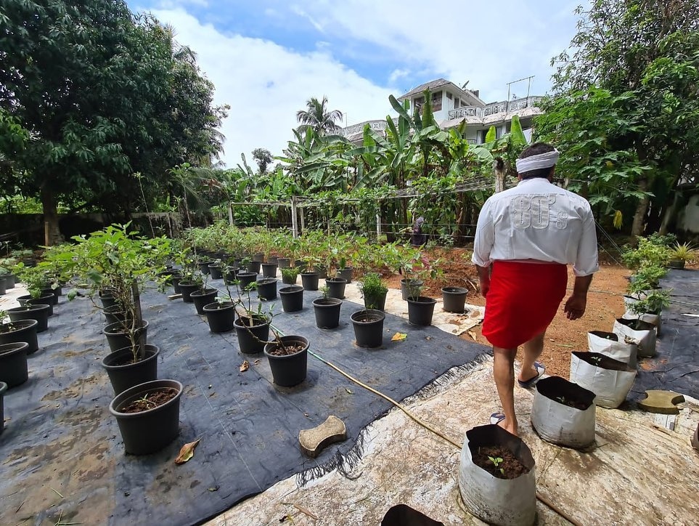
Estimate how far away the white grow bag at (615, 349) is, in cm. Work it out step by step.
Endpoints: (586, 336), (637, 355)
True size ≈ 39.5 cm
Apparent size = sqrt((637 - 586)^2 + (355 - 336)^2) = 54 px
Focal length ≈ 300 px
Distance = focal length * true size / apparent size = 300 * 39.5 / 54 = 219.4 cm
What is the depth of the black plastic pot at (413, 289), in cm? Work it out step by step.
Endpoints: (400, 288), (422, 288)
True size ≈ 26.6 cm
Apparent size = 422 - 400 = 22 px
Distance = focal length * true size / apparent size = 300 * 26.6 / 22 = 362.7 cm
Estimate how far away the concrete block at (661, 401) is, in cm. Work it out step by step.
Endpoints: (643, 398), (684, 402)
True size ≈ 27.4 cm
Apparent size = sqrt((684 - 643)^2 + (402 - 398)^2) = 41 px
Distance = focal length * true size / apparent size = 300 * 27.4 / 41 = 200.5 cm
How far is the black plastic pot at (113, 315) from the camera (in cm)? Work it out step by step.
Endpoints: (104, 318), (124, 313)
True size ≈ 25.7 cm
Apparent size = sqrt((124 - 104)^2 + (318 - 313)^2) = 21 px
Distance = focal length * true size / apparent size = 300 * 25.7 / 21 = 367.1 cm
